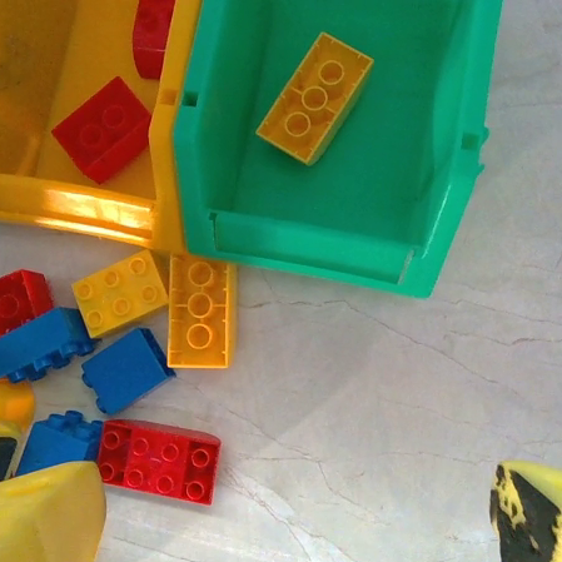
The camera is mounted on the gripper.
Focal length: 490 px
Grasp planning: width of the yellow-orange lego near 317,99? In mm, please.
Approximately 34 millimetres.
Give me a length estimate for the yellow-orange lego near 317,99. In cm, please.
6.3 centimetres end to end.
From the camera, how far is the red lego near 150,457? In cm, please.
Approximately 25.1 centimetres.
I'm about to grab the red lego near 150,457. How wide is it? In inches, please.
About 1.3 inches.
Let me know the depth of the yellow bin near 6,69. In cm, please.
I'd estimate 25.1 centimetres.
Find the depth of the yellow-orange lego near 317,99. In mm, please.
About 254 millimetres.
